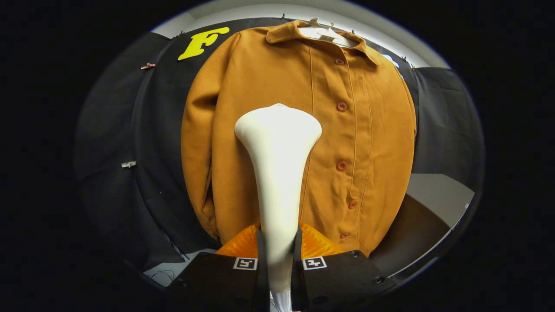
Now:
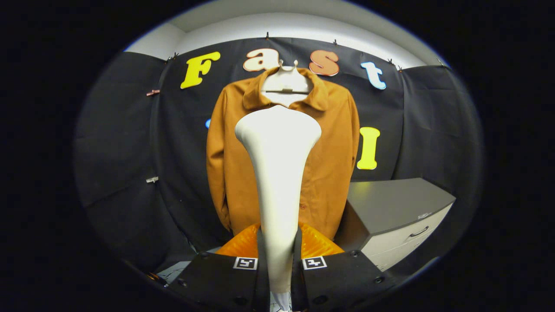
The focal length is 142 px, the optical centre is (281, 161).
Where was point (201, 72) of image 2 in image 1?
[204, 43]
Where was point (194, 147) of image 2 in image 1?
[179, 124]
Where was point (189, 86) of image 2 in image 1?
[187, 57]
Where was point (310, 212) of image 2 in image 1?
[356, 217]
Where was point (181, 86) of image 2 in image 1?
[179, 58]
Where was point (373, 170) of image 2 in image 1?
hidden
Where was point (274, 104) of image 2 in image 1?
[314, 42]
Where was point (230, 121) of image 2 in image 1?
[239, 55]
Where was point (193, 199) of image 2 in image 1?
[173, 192]
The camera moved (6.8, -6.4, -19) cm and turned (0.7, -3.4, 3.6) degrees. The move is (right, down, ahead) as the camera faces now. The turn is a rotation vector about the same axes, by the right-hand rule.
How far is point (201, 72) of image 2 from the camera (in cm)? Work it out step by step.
Same point in image 1: (204, 43)
Lens distortion: too large to triangulate
Depth ≈ 64.2 cm
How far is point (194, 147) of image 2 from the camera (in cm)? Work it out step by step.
Same point in image 1: (179, 124)
Lens distortion: too large to triangulate
Depth ≈ 73.6 cm
